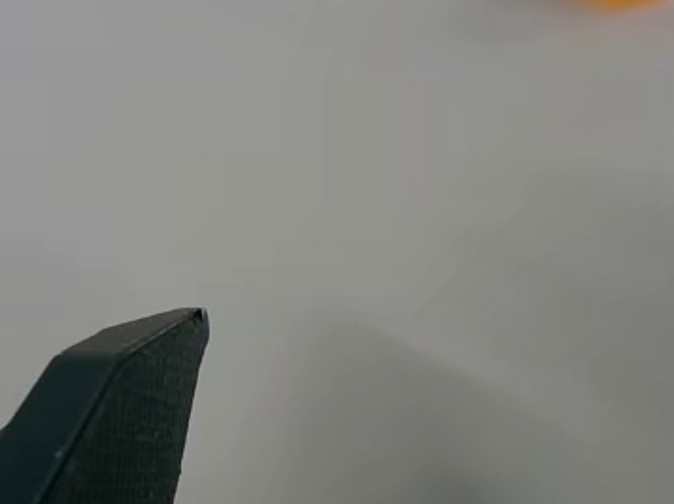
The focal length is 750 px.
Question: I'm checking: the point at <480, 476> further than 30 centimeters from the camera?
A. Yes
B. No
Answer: B

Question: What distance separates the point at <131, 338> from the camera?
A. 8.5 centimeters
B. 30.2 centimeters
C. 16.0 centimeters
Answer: A

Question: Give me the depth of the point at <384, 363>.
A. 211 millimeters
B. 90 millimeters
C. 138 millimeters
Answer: C

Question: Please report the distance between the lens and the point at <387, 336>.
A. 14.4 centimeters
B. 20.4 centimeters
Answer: A

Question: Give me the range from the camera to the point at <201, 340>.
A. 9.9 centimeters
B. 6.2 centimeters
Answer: A

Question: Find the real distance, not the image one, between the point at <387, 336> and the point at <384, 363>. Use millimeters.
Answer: 7 millimeters

